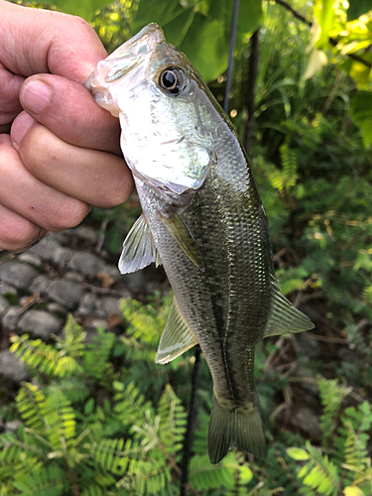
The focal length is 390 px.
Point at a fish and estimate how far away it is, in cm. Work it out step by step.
Position in the image: (198, 225)
Endpoints: (142, 29), (261, 454)
Size in pixels = √((261 - 142)² + (454 - 29)²) = 441 px
Real size ≈ 17.0 cm
Distance = focal length × real size / size in pixels = 390 × 17.0 / 441 = 15.0 cm
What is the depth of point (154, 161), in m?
0.142
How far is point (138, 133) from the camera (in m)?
0.139
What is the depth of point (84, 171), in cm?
15.4
